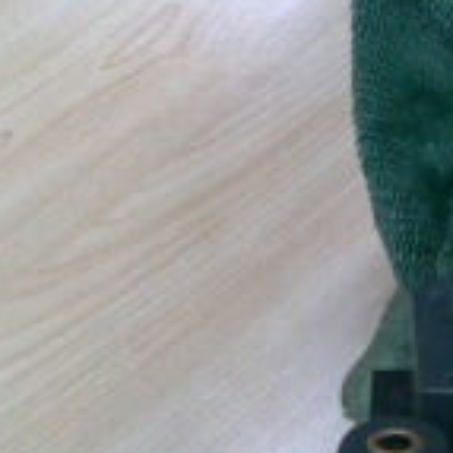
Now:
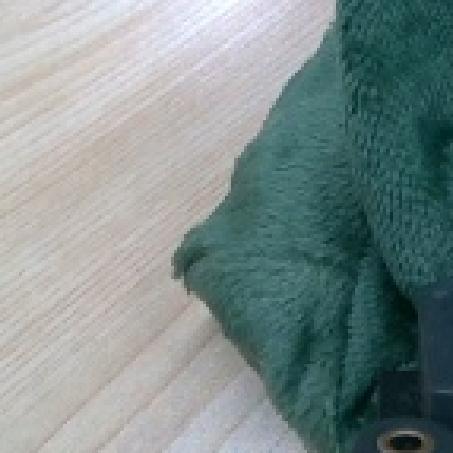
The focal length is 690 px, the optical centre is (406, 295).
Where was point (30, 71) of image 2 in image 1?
[187, 196]
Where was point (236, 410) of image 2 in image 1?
out of view
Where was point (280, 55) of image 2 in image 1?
hidden
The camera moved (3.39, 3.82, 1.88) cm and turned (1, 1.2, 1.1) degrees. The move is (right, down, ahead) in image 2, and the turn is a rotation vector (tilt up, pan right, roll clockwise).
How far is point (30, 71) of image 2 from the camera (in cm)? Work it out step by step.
Match in image 1: (187, 196)
Lens distortion: small
Without the rotation = (187, 196) rotated by (-1, -1.2, -1.1) degrees = (170, 212)
Disparity in y = 212 - 71 = 141 px
Pixels from centre = 212 - 295 = -83 px
Depth = (focal length * move down - pixels from centre * move ahead) / disparity = (690 * 3.82 - (-83) * 1.88) / 141 = (2635.8 - (-156.04)) / 141 = 2791.84 / 141 = 19.8 cm
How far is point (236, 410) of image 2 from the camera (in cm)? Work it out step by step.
Match in image 1: out of view, so can't triangulate
Depth by eye ≈ 15.4 cm
